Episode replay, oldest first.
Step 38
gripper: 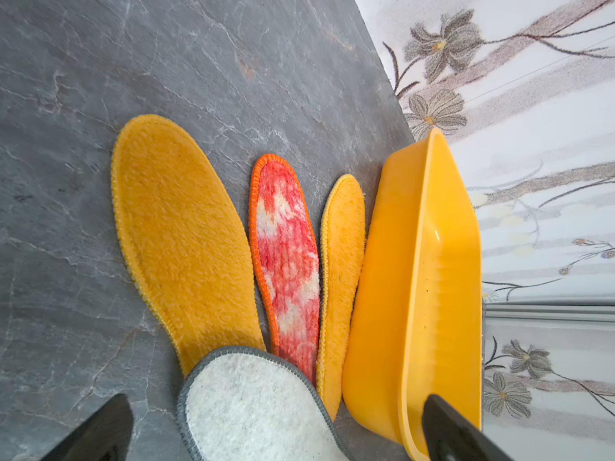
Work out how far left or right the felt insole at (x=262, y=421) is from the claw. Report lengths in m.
left 0.011 m

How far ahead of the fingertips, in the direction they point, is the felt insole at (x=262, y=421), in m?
0.053 m

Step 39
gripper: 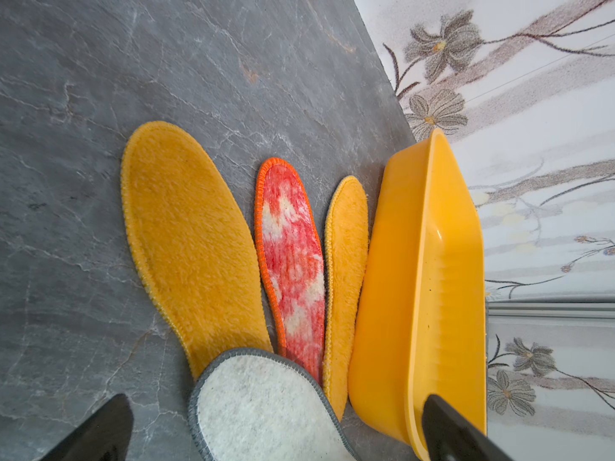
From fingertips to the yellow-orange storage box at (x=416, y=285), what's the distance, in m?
0.200 m

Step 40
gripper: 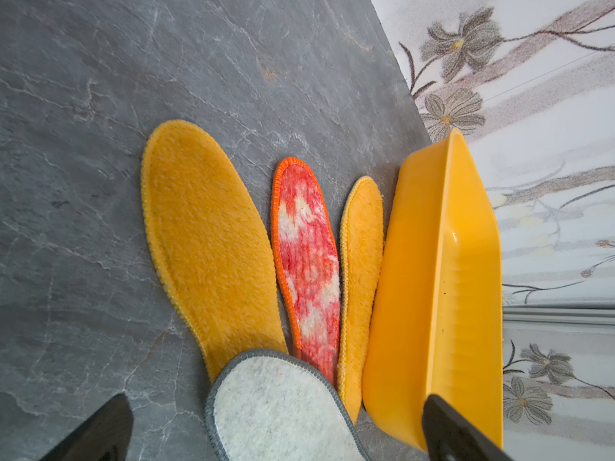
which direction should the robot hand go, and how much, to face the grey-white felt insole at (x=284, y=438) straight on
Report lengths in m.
right 0.003 m; down 0.091 m

